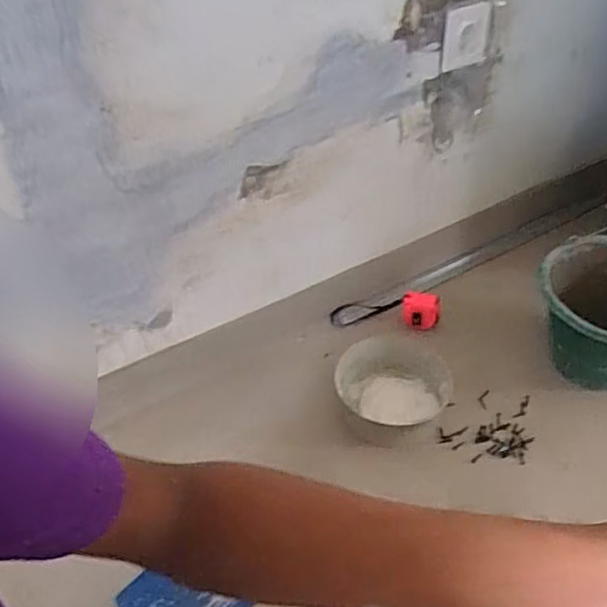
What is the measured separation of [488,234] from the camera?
4.369 feet

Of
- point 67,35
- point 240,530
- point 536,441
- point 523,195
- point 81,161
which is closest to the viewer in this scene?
point 240,530

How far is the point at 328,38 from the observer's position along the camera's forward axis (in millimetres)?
851

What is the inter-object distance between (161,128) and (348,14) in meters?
0.284

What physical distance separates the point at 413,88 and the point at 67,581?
33.69 inches

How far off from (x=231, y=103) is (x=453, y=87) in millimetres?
386

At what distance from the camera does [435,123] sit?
3.443 feet

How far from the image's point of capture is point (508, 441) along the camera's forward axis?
0.947m

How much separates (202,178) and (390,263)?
43.3 cm

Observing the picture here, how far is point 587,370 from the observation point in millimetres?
970

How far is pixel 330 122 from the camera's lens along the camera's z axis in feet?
3.042

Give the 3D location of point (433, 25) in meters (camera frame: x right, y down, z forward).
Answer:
(0.199, -0.400, 0.923)

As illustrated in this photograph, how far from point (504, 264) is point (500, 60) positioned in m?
0.413

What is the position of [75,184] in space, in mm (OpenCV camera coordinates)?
(-253, -131, 777)

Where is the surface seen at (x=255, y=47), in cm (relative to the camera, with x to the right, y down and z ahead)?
(-4.8, -31.0, 81.5)

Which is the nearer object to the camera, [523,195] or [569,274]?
[569,274]

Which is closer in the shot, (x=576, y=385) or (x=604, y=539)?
(x=604, y=539)

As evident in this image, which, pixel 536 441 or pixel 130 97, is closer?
pixel 130 97

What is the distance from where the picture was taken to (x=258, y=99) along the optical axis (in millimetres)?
861

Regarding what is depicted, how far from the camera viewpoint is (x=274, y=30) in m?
0.800

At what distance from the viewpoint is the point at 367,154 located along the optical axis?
99.6cm

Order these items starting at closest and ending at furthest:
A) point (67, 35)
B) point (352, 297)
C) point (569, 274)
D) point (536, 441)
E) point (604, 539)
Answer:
1. point (604, 539)
2. point (67, 35)
3. point (536, 441)
4. point (569, 274)
5. point (352, 297)

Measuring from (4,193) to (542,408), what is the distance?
818mm
